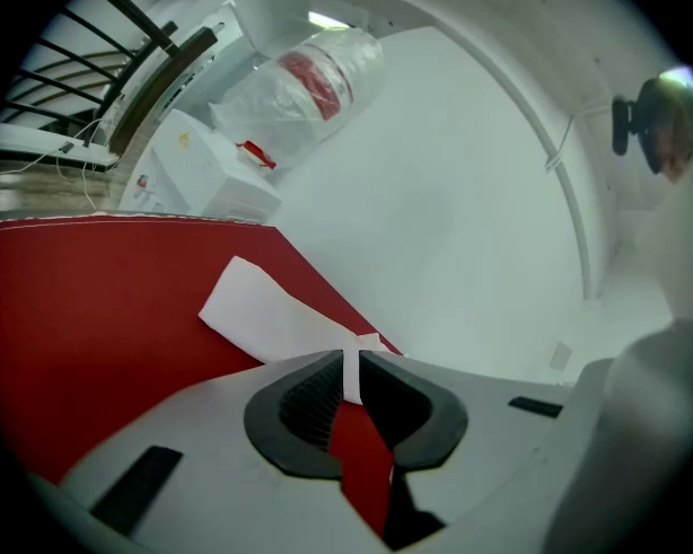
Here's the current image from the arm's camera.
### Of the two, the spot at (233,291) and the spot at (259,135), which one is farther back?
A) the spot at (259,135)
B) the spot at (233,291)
A)

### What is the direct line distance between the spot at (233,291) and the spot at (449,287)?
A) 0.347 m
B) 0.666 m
B)

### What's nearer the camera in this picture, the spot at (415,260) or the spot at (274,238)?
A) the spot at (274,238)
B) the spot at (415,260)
A)

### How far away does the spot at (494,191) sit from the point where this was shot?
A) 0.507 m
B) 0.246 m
A)

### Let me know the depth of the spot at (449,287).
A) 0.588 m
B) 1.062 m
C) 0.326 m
A)

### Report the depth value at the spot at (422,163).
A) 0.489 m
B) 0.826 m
A)

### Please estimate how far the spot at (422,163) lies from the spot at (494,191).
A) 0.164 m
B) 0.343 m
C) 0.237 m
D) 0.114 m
B)

